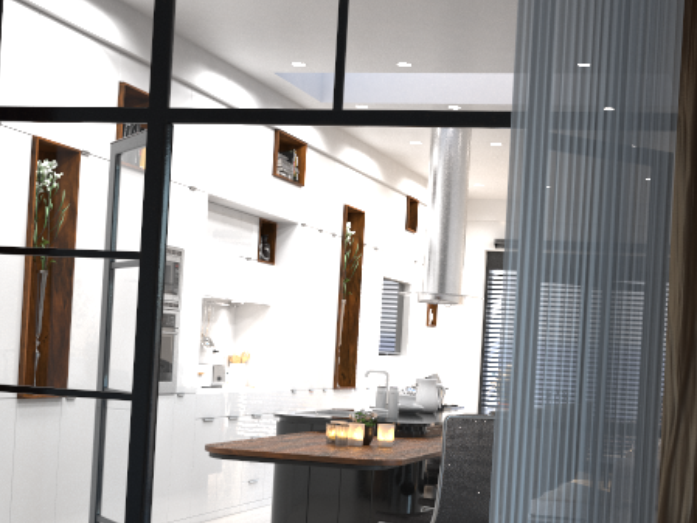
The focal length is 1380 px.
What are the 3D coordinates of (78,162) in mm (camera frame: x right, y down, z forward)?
(-991, -362, 5143)

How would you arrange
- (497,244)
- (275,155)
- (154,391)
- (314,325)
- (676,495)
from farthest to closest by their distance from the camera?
(497,244)
(314,325)
(275,155)
(154,391)
(676,495)

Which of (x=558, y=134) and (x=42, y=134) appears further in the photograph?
(x=42, y=134)

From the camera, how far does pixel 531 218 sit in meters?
4.38

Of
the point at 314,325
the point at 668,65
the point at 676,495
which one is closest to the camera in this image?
the point at 676,495

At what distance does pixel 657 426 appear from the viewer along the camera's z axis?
13.8ft

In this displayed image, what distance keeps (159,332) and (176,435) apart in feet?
15.4

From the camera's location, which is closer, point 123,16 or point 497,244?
point 123,16

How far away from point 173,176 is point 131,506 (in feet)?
15.4

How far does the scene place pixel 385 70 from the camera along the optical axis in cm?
482

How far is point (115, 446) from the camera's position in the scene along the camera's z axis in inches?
197

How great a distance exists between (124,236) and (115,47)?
0.70 m

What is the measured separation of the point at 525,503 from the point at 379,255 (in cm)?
1005

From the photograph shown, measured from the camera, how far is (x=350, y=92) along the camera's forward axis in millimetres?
4856

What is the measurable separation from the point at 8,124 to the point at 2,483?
1.34m

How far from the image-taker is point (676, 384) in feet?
13.3

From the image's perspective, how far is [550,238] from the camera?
14.3ft

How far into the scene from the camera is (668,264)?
422cm

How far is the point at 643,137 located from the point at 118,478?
2.23 m

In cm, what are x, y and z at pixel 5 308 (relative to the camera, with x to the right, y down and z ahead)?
(-128, 18, 519)

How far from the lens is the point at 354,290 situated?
44.7ft

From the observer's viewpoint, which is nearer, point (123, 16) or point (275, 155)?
point (123, 16)

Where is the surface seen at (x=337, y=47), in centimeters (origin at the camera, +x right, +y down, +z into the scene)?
(-4, -75, 488)
